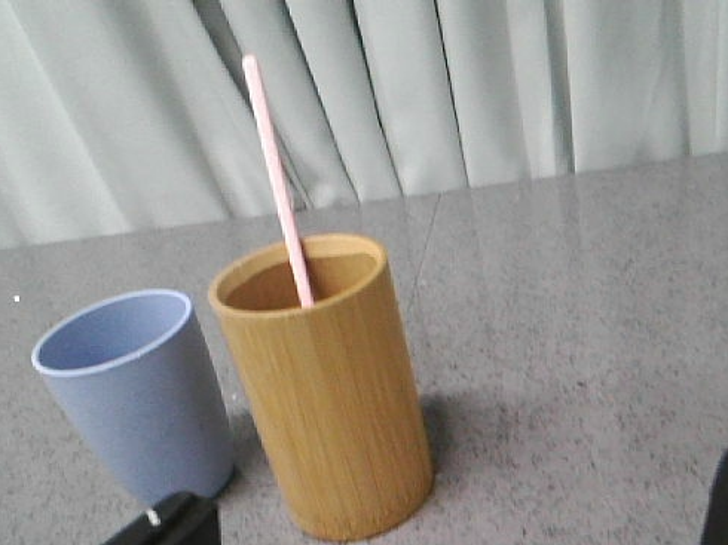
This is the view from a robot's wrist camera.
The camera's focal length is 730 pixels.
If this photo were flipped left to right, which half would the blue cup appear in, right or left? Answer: right
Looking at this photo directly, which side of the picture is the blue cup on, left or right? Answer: left
